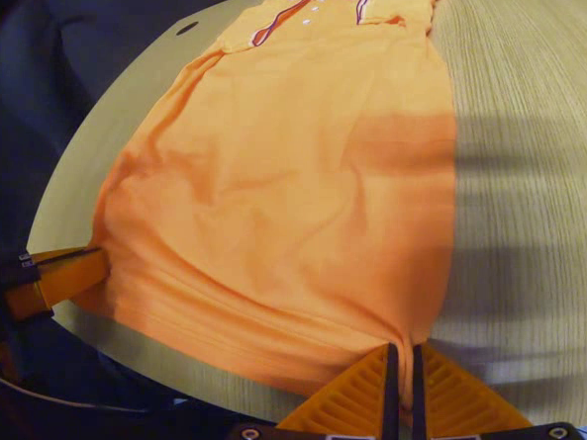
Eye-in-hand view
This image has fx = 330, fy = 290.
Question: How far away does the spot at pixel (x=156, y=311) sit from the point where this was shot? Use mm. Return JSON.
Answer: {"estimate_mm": 193}

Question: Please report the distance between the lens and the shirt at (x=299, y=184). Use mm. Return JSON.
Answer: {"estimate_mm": 187}

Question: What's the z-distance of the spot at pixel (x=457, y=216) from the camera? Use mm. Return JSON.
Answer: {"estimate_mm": 146}

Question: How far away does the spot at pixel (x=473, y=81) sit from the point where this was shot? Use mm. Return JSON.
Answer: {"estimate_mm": 183}

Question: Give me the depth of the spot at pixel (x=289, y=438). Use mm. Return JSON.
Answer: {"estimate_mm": 70}

